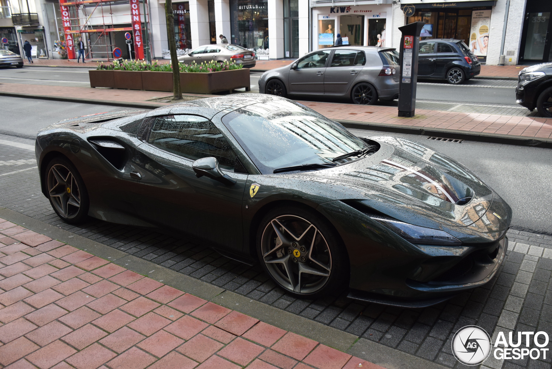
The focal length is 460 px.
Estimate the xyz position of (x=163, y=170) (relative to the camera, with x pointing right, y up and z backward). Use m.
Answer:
(-0.97, 0.12, -3.95)

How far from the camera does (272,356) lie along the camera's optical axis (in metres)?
2.69

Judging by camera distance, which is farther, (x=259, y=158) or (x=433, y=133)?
(x=433, y=133)

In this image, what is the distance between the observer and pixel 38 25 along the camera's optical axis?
147 feet

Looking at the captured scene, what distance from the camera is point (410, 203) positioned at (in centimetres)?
309

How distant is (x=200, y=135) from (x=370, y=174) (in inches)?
57.0

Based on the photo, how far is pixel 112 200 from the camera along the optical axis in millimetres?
4422

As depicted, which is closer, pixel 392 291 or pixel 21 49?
pixel 392 291

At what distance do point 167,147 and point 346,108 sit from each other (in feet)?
28.6

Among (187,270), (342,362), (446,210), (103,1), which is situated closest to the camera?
(342,362)

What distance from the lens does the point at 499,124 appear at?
9641 mm

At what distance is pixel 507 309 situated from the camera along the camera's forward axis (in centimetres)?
315

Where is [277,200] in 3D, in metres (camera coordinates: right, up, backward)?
(0.01, -0.11, -3.28)

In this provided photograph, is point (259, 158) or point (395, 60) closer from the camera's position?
point (259, 158)

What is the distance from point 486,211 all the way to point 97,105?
1371 centimetres

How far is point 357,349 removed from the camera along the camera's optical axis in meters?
2.77

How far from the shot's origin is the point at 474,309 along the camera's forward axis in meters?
3.18

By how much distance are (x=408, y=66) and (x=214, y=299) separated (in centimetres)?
870

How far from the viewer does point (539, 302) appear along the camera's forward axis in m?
3.23

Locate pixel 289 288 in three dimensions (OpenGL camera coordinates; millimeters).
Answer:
(99, -762, -3385)

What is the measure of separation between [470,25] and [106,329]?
83.5 ft

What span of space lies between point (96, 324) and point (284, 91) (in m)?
11.7

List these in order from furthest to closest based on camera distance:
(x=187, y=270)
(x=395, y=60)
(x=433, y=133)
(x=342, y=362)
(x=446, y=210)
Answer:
1. (x=395, y=60)
2. (x=433, y=133)
3. (x=187, y=270)
4. (x=446, y=210)
5. (x=342, y=362)
